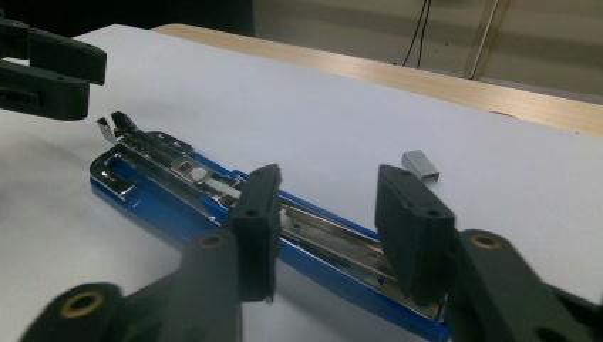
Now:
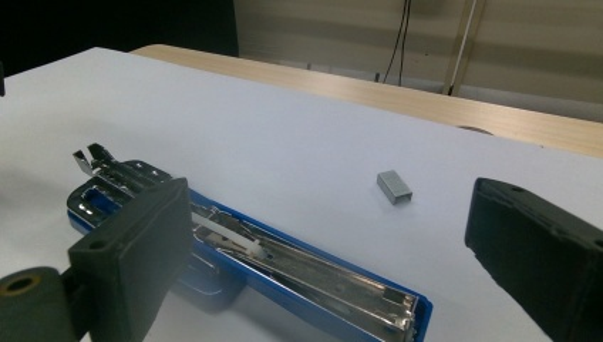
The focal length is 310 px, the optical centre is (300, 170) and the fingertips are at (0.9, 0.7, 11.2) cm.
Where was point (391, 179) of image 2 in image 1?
[418, 159]
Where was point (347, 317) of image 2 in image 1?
[379, 287]
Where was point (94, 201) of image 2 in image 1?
[117, 169]
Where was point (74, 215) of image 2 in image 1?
[97, 182]
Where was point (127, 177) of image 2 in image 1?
[149, 146]
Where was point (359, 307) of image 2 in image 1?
[391, 277]
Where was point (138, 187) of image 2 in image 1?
[161, 155]
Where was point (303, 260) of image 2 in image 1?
[332, 230]
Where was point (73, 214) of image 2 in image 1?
[96, 181]
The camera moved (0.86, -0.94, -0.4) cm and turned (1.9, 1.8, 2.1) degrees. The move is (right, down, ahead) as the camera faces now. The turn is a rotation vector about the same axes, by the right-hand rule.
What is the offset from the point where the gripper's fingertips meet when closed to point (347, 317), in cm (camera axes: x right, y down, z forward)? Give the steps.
In image 1: (379, 287)
Lens distortion: small
With the camera's turn undone = (379, 287) rotated by (-1.9, -1.8, -2.1) degrees = (374, 295)
Shift in x = 374 − 347 = 27 px
Pixels from centre = 374 − 300 = 74 px
Depth = (focal length × move right − pixels from centre × move ahead) ÷ shift = (310 × 0.86 − 74 × (-0.4)) ÷ 27 = (266.6 − (-29.6)) ÷ 27 = 296.2 ÷ 27 = 11.0 cm
Right of the camera = (x − centre x) × depth ÷ focal length = (347 − 300) × 11.0 ÷ 310 = 1.7 cm
Down from the camera = (y − centre y) × depth ÷ focal length = (317 − 170) × 11.0 ÷ 310 = 5.2 cm
Offset = (right, down, depth) − fingertips = (1.7, 5.2, 11.0) − (0.9, 0.7, 11.2) = (0.8, 4.5, -0.2) cm
Is that point where the fingertips would close? no
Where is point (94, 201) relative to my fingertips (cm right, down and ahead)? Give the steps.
In image 1: (117, 169)
Lens distortion: small
With the camera's turn undone = (117, 169) rotated by (-1.9, -1.8, -2.1) degrees = (104, 186)
Shift in y = 186 − 201 = -15 px
Pixels from centre = 186 − 170 = 16 px
Depth = (focal length × move down − pixels from centre × move ahead) ÷ shift = (310 × (-0.94) − 16 × (-0.4)) ÷ (-15) = (-291.4 − (-6.4)) ÷ (-15) = -285 ÷ (-15) = 19.0 cm
Right of the camera ≈ -12.8 cm
Down from the camera ≈ 1.9 cm
Offset = (right, down, depth) − fingertips = (-12.8, 1.9, 19.0) − (0.9, 0.7, 11.2) = (-13.7, 1.2, 7.8) cm
Is that point where the fingertips would close? no
